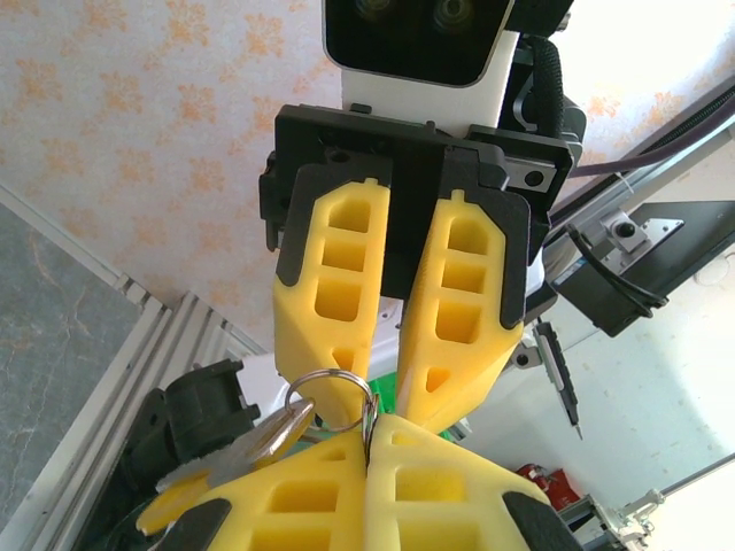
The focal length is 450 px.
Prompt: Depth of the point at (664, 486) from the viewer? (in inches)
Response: About 164.4 inches.

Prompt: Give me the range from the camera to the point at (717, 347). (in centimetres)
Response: About 352.1 centimetres.

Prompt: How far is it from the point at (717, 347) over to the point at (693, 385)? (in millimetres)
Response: About 374 millimetres.

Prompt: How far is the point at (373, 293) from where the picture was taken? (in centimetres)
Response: About 11.2 centimetres.

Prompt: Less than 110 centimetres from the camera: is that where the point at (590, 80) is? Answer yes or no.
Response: Yes.

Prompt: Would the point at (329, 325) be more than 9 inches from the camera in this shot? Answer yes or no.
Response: No.

